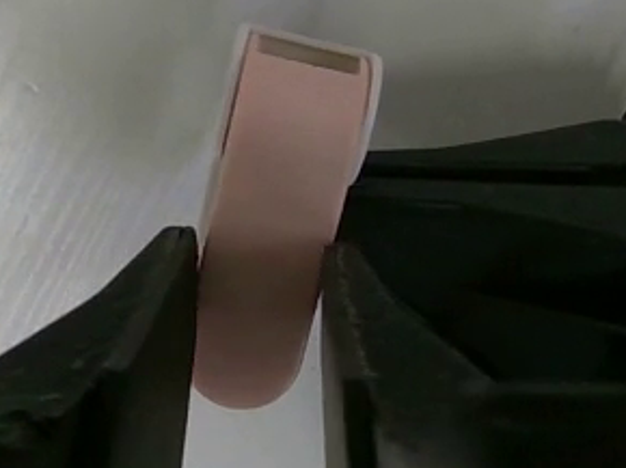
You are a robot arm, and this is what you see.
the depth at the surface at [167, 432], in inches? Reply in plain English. Close to 4.7 inches.
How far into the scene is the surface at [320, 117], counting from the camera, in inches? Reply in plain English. 5.6 inches.
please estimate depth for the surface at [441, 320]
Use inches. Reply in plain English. That's 7.2 inches.
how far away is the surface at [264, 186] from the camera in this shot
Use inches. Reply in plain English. 5.7 inches from the camera.
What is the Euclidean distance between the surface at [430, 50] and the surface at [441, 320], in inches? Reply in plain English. About 3.2 inches.
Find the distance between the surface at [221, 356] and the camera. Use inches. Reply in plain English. Roughly 6.0 inches from the viewpoint.
